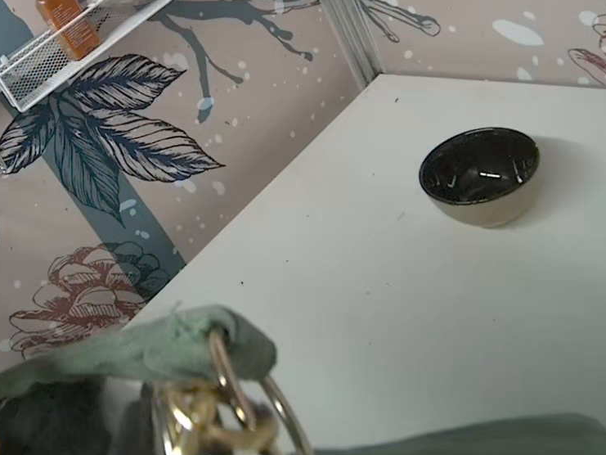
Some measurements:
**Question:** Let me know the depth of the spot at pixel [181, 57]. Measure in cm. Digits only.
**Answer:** 81.0

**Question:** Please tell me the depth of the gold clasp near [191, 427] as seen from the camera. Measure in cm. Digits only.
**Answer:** 8.8

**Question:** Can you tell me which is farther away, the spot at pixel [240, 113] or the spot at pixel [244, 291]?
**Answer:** spot at pixel [240, 113]

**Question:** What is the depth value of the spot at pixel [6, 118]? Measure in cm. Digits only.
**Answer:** 66.6

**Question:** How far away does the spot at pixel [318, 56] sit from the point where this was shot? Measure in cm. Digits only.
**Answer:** 97.1

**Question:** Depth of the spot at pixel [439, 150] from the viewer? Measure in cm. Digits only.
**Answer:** 67.3

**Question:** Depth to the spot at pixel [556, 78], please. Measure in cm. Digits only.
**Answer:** 81.1

